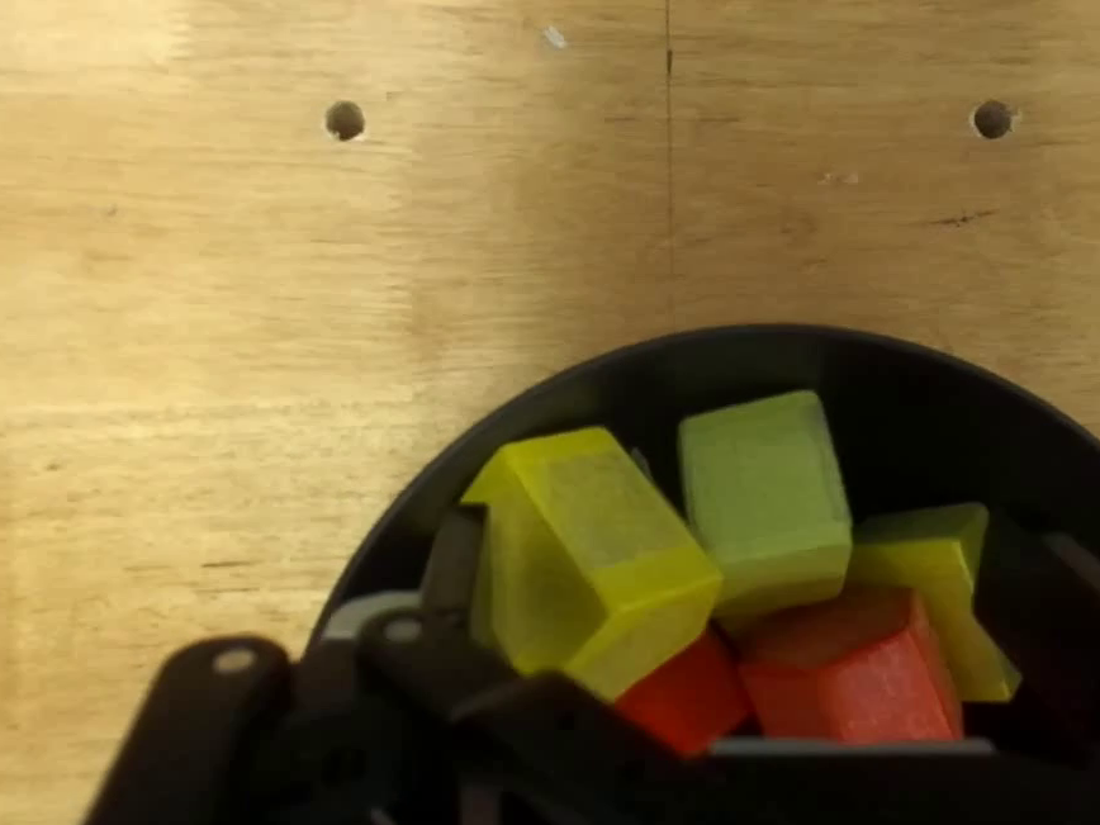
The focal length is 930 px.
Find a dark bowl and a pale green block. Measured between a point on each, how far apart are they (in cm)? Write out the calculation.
Dark bowl: pixel (980, 442), depth ≈ 17.1 cm
Pale green block: pixel (758, 507), depth ≈ 17.5 cm
Offset in the image plane ≈ 4.2 cm
Depth offset = 17.5 - 17.1 = 0.4 cm
Straight-line distance = √(offset in the image plane² + depth offset²) = √(4.2² + 0.4²) = 4.2 cm
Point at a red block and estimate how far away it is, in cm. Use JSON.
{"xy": [892, 692], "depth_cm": 16.6}
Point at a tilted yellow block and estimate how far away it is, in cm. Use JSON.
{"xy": [601, 518], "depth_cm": 16.4}
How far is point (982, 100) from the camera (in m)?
0.230
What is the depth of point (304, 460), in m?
0.224
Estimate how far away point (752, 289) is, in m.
0.227
